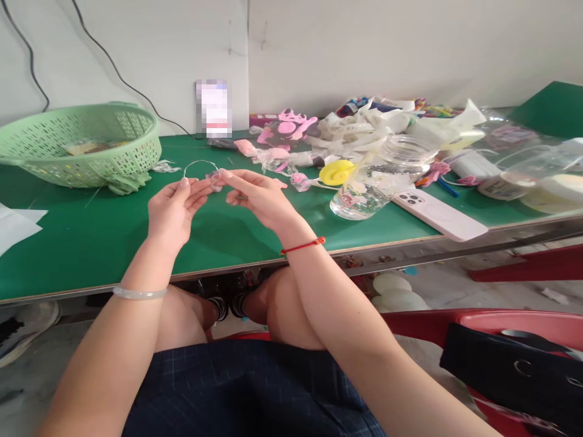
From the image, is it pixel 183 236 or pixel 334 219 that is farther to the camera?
pixel 334 219

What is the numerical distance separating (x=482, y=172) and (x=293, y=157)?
16.01 inches

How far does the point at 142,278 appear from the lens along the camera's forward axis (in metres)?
0.187

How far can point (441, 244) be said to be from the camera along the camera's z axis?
52.78 inches

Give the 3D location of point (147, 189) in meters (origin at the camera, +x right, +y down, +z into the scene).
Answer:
(-0.300, -0.082, 0.350)

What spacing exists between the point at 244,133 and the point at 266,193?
1.463 feet

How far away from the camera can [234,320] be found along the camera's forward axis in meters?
0.826

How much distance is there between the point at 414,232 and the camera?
41.7cm

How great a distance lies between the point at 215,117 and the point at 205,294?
75.6cm

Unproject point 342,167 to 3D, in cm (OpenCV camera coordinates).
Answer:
(9.2, -13.0, 40.7)

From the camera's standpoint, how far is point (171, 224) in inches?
8.44

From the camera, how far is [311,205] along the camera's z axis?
40.0 cm

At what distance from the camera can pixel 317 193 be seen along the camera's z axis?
0.428 m

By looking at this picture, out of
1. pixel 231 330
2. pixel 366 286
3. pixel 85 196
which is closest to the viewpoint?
pixel 85 196

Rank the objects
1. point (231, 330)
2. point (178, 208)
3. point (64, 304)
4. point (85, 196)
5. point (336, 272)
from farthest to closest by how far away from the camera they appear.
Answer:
point (231, 330), point (64, 304), point (85, 196), point (336, 272), point (178, 208)

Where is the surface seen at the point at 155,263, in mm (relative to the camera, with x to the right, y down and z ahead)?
(-159, 71, 196)

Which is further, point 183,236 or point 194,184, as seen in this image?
point 194,184

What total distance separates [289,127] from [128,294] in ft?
1.801

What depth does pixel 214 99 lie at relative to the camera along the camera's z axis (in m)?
0.545

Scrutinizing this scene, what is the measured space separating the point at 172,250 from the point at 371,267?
1156 mm

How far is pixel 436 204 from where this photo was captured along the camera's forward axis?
448 millimetres

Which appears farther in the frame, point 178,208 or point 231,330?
point 231,330

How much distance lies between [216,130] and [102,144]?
30.5 centimetres
